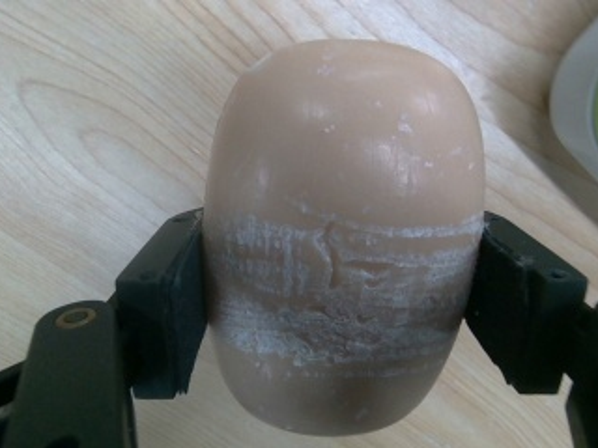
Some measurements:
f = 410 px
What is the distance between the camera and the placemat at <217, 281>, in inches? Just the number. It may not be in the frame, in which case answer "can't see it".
can't see it

Check whether the distance from the camera to the wooden worktop at <55, 140> exceeds 3.1 inches. It may not be in the frame, in which case answer "can't see it".
Yes.

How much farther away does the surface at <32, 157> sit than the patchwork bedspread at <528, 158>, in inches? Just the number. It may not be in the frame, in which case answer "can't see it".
can't see it

